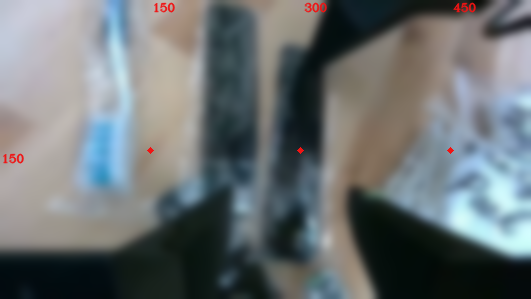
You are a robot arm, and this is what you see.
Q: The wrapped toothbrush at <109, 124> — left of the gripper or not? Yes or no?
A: yes
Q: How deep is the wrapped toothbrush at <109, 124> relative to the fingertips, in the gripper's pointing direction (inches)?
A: 1.1 in
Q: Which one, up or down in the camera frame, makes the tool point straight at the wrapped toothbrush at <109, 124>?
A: up
